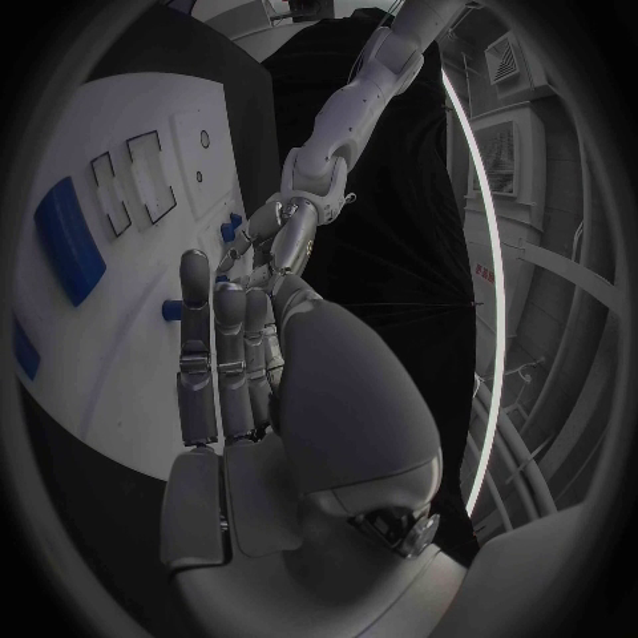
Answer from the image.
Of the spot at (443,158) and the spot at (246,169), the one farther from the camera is the spot at (443,158).
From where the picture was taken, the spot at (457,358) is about 0.824 m away.
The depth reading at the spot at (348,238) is 0.897 m.
